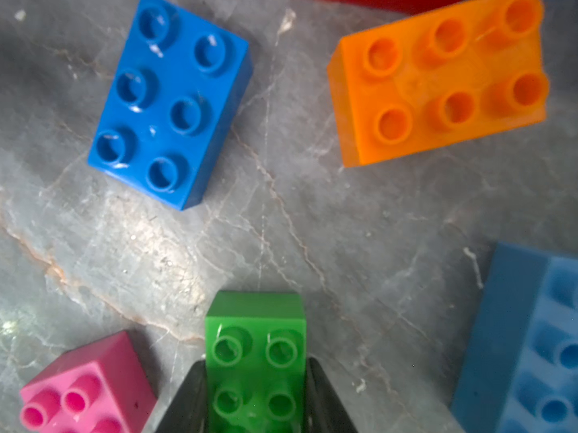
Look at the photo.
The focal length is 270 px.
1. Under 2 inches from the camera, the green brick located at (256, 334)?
No
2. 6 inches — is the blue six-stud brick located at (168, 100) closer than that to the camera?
Yes
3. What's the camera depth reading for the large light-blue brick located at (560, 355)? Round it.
3 inches
